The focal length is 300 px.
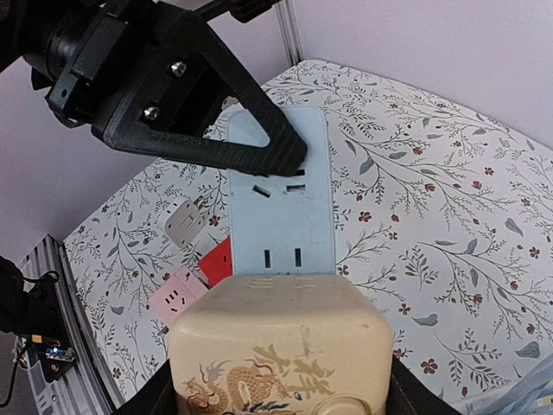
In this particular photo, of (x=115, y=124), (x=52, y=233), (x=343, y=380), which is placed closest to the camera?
(x=343, y=380)

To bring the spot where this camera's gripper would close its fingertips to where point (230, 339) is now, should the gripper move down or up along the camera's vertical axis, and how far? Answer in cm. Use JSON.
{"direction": "up", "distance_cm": 2.2}

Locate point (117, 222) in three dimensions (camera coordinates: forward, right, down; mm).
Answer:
(464, -281, 29)

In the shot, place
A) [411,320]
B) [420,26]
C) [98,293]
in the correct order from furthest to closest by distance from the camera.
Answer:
[420,26], [98,293], [411,320]

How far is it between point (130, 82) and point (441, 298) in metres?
0.330

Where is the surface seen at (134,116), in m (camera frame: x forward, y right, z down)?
(0.103, -0.056, -0.035)

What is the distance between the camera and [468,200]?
340 mm

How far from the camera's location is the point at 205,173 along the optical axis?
0.487 meters

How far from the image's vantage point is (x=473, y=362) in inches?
8.80

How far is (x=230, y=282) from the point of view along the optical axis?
103 millimetres

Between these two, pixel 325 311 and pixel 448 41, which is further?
pixel 448 41

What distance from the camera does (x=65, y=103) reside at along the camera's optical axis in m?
0.090

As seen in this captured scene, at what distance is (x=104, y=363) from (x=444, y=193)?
512 mm

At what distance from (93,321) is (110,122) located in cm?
37.5

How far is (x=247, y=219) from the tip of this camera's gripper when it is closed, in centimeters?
5.8

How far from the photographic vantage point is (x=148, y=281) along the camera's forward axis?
37.5cm

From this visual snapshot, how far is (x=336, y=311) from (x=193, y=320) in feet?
0.111

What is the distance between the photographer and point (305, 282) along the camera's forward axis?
101mm

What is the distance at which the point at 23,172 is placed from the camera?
1.345 feet

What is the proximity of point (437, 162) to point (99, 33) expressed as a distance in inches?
17.06

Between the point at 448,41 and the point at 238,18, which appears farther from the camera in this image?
the point at 448,41

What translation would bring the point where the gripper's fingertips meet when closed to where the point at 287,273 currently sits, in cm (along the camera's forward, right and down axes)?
(3.0, 0.3, -2.4)

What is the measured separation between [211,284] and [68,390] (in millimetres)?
287

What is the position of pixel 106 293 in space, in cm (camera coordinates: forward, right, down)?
(37.5, -25.4, 13.0)

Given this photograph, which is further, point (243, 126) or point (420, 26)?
point (420, 26)

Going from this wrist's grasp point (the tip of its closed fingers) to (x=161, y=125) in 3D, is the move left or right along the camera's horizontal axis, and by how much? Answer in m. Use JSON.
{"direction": "left", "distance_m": 0.050}

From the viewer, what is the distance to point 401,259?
12.47 inches
